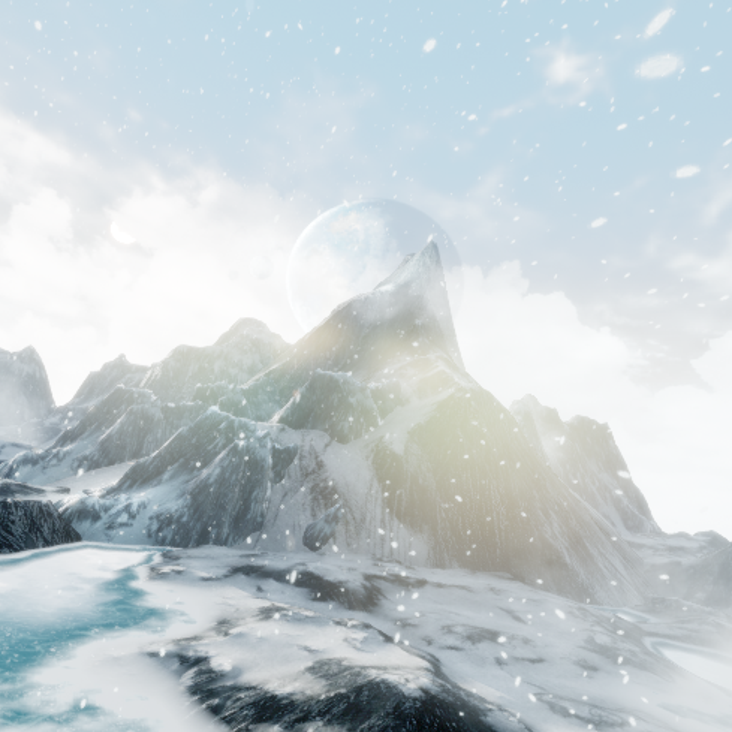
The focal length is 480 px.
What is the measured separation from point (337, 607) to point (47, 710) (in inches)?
308

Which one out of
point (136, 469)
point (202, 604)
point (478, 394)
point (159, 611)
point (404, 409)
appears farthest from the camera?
point (404, 409)

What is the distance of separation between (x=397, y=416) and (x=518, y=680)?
71.8 feet

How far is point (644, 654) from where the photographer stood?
13388 mm

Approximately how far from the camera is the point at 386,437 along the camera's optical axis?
28.2 meters

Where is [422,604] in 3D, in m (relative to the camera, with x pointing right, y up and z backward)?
(1.76, -7.46, -15.21)

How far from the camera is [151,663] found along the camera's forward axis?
7977 millimetres

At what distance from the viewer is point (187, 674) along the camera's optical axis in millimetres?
7703

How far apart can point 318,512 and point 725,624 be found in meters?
16.7

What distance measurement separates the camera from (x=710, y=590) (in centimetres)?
2710

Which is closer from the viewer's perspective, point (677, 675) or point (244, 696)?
point (244, 696)

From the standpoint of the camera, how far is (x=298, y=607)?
12.4 meters

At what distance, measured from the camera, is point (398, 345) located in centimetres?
4525

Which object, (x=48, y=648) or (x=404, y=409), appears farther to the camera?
(x=404, y=409)

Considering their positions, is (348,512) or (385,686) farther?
(348,512)

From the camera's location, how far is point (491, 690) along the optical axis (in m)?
9.08

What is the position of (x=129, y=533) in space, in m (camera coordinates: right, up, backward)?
(-8.89, -6.34, -17.93)

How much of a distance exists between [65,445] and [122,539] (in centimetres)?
1840

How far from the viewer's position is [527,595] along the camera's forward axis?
18.4 meters

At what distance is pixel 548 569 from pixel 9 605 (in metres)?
20.8

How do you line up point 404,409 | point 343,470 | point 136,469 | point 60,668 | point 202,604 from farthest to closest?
point 404,409
point 343,470
point 136,469
point 202,604
point 60,668

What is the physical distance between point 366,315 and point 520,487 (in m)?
29.5

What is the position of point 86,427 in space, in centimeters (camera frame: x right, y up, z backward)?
(-1961, -439, -3314)
